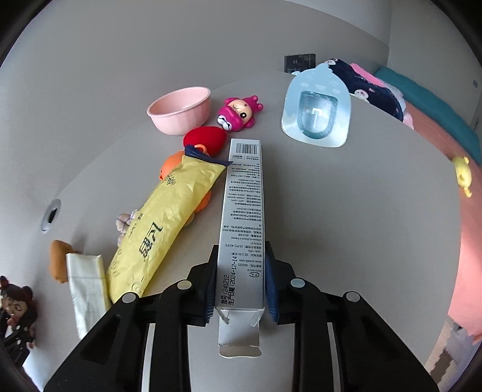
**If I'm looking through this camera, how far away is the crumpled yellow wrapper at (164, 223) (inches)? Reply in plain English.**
The crumpled yellow wrapper at (164, 223) has a depth from the camera of 4.4in.

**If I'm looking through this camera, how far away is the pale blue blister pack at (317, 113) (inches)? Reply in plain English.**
The pale blue blister pack at (317, 113) has a depth from the camera of 7.1in.

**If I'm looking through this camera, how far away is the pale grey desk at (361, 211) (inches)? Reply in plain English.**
The pale grey desk at (361, 211) has a depth from the camera of 5.6in.

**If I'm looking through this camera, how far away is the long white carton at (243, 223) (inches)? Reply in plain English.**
The long white carton at (243, 223) has a depth from the camera of 4.4in.

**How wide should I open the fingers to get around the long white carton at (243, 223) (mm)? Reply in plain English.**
To grasp the long white carton at (243, 223), the gripper must open about 27mm.

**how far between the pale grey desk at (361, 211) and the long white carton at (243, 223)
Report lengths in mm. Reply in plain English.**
The real-world distance between the pale grey desk at (361, 211) and the long white carton at (243, 223) is approximately 112mm.

